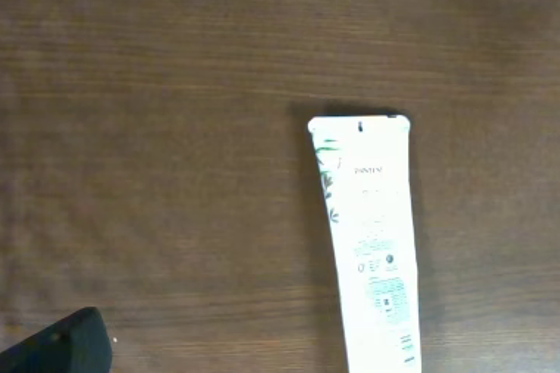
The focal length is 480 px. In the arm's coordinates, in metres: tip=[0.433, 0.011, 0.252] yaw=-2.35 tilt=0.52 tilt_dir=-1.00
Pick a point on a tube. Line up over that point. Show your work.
Tube: at (361, 149)
Spot straight below the gripper: (306, 226)
Offset right in the image ≈ 0.037 m
Offset up in the image ≈ 0.056 m
Image right, in the arm's axes = (cos(yaw), sin(yaw)) = (cos(-2.35), sin(-2.35)) = (-0.703, -0.711)
Image up, in the arm's axes = (-sin(yaw), cos(yaw)) = (0.711, -0.703)
Move = offset right * image right + offset up * image up = 0.037 * (-0.703, -0.711) + 0.056 * (0.711, -0.703) = (0.014, -0.066) m
New position = tip + move = (0.433, 0.011) + (0.014, -0.066) = (0.447, -0.055) m
Distance to move = sqrt(0.014^2 + (-0.066)^2) = 0.067 m
Lined up before the move (within 0.02 m)? 0.067 >= 0.02, so no
